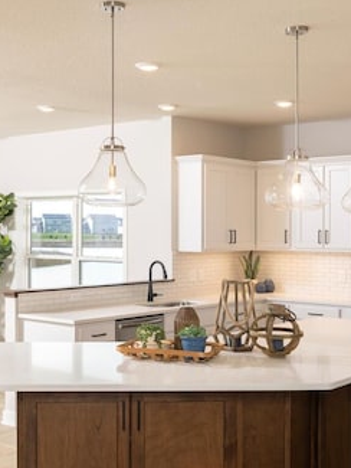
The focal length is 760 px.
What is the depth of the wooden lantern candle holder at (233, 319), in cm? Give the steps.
Opposite edges: (240, 279), (233, 351)
Physical span ≈ 39.1 cm
Span in the image = √((240 − 233)² + (351 − 279)²) = 72 px
Depth = focal length × physical span / span in the image = 760 × 39.1 / 72 = 412.7 cm
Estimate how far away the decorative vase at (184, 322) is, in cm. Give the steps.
Opposite edges: (199, 315), (174, 343)
Physical span ≈ 20.4 cm
Span in the image = √((199 − 174)² + (343 − 315)²) = 38 px
Depth = focal length × physical span / span in the image = 760 × 20.4 / 38 = 408.0 cm
